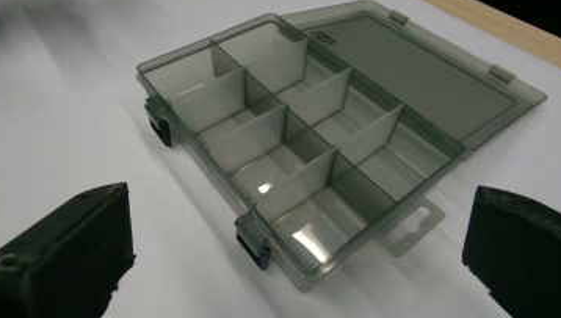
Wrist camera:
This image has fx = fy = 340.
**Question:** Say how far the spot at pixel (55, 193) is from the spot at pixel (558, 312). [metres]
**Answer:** 0.265 metres.

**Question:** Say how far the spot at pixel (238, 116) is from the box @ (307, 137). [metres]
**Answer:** 0.075 metres.

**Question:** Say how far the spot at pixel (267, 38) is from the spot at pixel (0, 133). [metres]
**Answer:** 0.234 metres.

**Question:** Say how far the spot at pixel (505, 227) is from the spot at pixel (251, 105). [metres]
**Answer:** 0.218 metres.

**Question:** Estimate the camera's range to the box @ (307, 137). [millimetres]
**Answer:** 227 millimetres.

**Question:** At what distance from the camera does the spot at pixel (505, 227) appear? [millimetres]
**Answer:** 76 millimetres.

